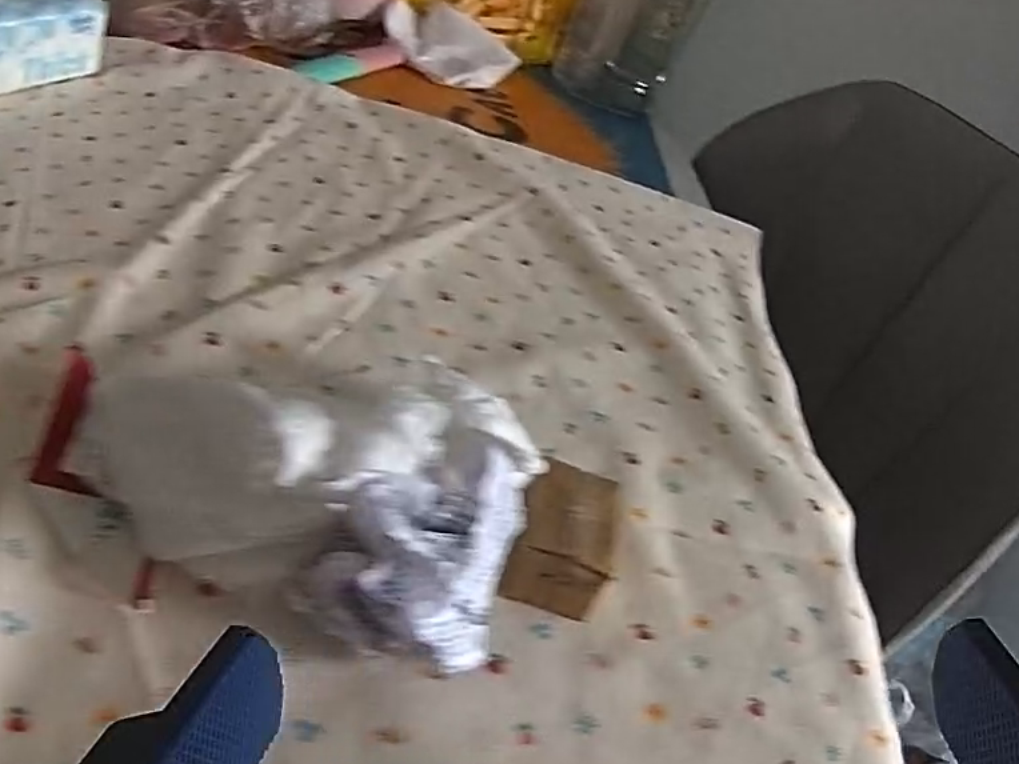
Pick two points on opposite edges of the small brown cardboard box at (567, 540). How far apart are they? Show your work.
True span ≈ 5.0 cm
Endpoints: (546, 611), (589, 472)
Span in the image = √((589 − 546)² + (611 − 472)²) = 145 px
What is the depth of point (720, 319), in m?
0.487
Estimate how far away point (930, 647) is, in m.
1.050
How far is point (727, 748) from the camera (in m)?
0.242
